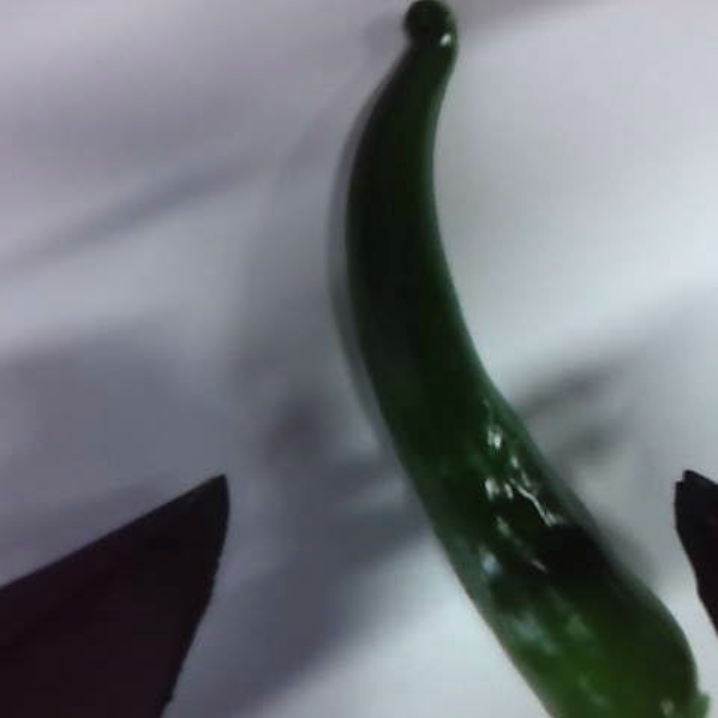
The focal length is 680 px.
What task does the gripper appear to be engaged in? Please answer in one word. Grasping
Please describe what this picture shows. A long, curved, glossy green vegetable, resembling a pepper or cucumber, lies on a pale surface between the two dark tips of a gripper.
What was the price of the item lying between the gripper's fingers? Its price cannot be determined from the photo.
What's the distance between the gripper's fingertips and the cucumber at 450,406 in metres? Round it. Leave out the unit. 0.02
